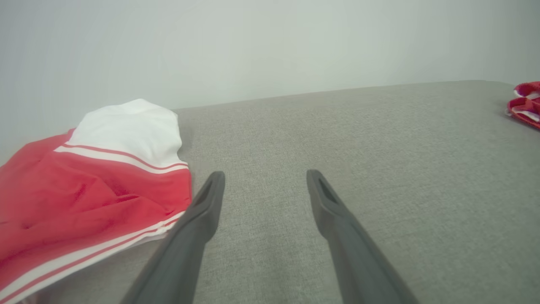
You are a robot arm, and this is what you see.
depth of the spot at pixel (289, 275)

Relative to the camera, the spot at pixel (289, 275) sits at a depth of 14.9 cm.

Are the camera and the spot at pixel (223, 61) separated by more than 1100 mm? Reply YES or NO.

NO

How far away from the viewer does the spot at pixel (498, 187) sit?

The distance from the camera to the spot at pixel (498, 187) is 20.6 cm.

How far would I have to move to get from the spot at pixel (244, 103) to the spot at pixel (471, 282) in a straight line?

The 3D distance between the spot at pixel (244, 103) and the spot at pixel (471, 282) comes to 35.5 cm.

